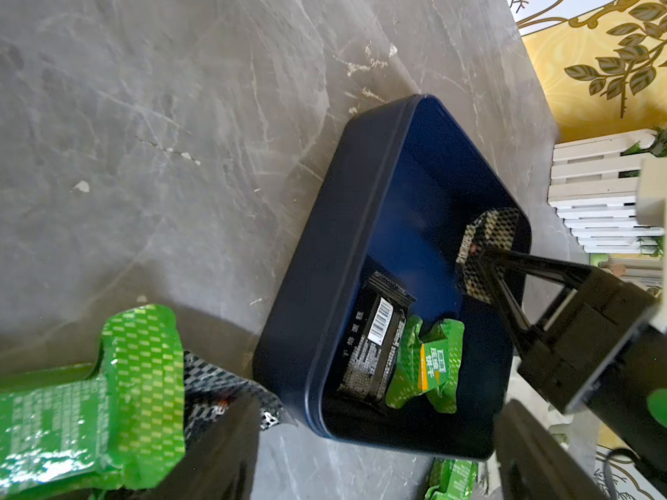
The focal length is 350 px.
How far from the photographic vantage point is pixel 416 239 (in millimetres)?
281

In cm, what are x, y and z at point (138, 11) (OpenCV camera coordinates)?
(-8.8, -10.2, 16.0)

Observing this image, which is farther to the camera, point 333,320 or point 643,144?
point 643,144

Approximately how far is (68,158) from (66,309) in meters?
0.057

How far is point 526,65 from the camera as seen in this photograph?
418 millimetres

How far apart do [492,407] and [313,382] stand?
0.602 feet

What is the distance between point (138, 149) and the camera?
0.538ft

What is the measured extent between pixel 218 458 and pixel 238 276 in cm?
11.7

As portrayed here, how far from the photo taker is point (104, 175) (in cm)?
15.7

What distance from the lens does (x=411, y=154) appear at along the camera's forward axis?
0.272 meters

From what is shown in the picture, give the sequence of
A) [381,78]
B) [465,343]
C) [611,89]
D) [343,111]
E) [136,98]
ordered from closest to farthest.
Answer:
[136,98]
[343,111]
[381,78]
[465,343]
[611,89]

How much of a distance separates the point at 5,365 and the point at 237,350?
0.087m

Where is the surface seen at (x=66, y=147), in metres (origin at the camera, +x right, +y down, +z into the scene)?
(-0.106, -0.039, 0.149)

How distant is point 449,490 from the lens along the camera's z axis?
0.292 meters

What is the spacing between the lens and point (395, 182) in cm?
26.4

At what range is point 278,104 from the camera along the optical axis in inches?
8.02

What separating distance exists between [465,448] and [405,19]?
1.035 ft

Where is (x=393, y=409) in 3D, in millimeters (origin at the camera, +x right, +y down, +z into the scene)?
(44, 106, 254)

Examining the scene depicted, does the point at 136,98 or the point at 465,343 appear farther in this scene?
the point at 465,343

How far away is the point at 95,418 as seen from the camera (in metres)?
0.145

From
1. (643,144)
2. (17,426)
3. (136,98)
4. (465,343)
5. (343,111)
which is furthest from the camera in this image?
(643,144)

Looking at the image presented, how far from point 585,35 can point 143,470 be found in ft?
1.905

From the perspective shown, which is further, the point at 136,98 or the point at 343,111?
the point at 343,111
